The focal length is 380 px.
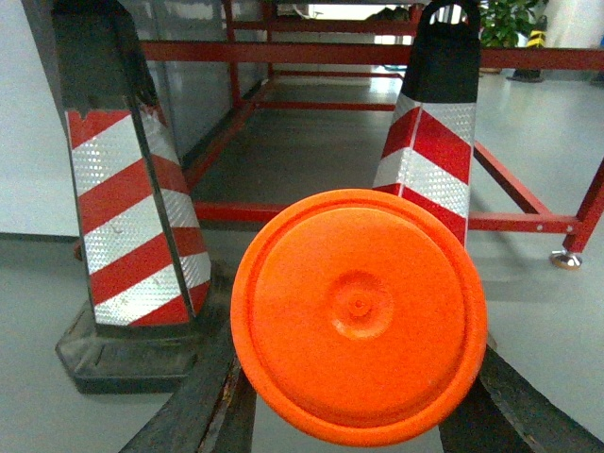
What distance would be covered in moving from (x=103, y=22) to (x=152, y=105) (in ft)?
0.434

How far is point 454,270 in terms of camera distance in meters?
0.067

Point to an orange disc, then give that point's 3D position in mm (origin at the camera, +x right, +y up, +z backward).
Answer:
(359,316), at (9, -15, -68)

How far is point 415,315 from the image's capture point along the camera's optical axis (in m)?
0.066

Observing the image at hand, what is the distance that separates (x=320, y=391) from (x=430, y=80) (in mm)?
614

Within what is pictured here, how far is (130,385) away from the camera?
0.699 m

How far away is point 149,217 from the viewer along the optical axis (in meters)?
0.641

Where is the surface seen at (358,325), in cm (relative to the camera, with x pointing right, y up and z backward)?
(0.9, -1.6, -6.8)

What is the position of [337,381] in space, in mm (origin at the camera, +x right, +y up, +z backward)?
(5, -25, -65)

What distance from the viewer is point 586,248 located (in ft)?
3.888

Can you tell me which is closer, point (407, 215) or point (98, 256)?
point (407, 215)

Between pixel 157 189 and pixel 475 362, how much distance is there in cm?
63.4

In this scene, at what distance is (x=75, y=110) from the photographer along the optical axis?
1.848 feet

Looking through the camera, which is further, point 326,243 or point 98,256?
point 98,256

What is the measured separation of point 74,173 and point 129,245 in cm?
14.4

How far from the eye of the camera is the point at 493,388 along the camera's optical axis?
6.6 cm

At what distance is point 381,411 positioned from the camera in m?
0.064
